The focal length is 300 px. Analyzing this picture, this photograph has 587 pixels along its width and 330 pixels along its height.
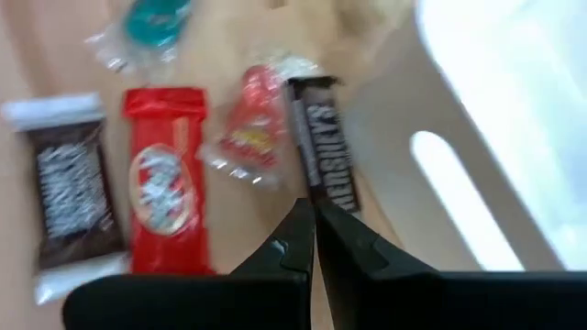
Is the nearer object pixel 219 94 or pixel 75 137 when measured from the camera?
pixel 75 137

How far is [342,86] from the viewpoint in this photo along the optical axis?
16.8 cm

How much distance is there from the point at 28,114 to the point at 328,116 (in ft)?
0.440

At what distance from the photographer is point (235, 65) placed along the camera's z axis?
0.157m

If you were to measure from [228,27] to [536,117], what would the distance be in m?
0.200

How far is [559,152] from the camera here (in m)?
0.192

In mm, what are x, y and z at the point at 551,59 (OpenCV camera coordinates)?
(182, -74, 208)

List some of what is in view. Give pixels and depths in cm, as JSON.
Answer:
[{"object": "dark bar", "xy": [323, 146], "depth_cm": 14.8}, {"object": "red bar", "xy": [165, 183], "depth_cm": 12.6}]

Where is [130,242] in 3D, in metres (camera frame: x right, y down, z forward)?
(-0.067, 0.033, 0.123)

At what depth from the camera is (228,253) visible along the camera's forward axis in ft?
0.441

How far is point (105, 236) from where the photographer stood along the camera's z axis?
0.121 metres

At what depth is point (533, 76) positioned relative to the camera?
200mm

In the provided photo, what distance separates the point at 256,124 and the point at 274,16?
0.217 ft

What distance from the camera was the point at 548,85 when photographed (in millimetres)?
201

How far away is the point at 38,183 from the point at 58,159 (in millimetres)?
12

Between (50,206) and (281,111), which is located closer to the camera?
(50,206)

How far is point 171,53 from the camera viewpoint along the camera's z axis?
0.490 ft

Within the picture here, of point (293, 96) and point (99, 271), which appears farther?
point (293, 96)
